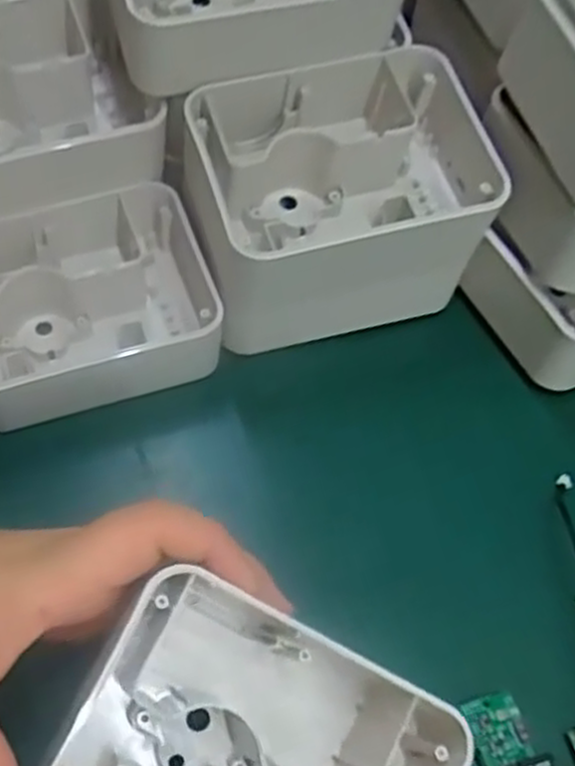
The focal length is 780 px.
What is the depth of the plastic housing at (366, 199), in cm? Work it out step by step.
Edge pixels: (196, 233), (504, 166)
Physical size ≈ 15.3 cm
Size in pixels = √((504 − 196)² + (233 − 166)²) = 315 px
Depth = focal length × physical size / size in pixels = 780 × 15.3 / 315 = 37.9 cm
